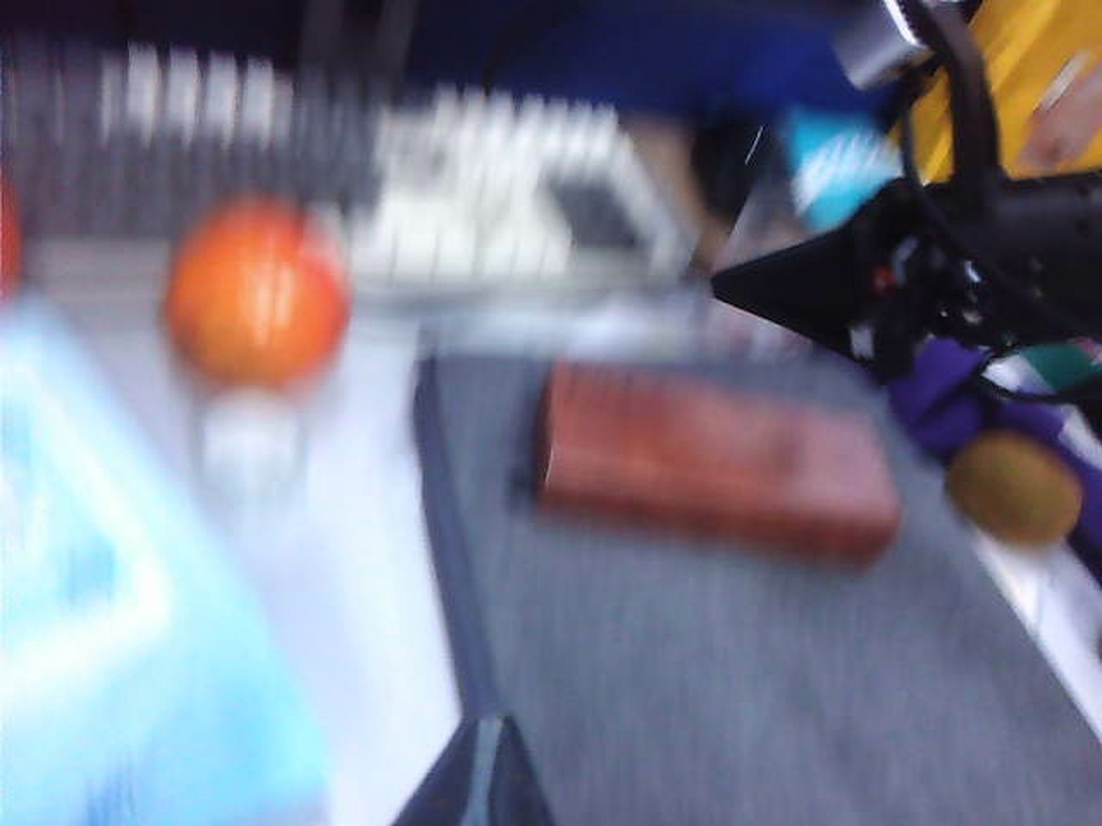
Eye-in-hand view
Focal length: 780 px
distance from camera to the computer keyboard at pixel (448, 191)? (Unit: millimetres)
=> 445 mm.
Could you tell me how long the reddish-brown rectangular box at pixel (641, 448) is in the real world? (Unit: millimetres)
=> 163 mm.
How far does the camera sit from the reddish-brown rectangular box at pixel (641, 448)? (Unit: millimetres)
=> 324 mm.
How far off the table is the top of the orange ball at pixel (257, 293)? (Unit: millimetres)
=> 73 mm.
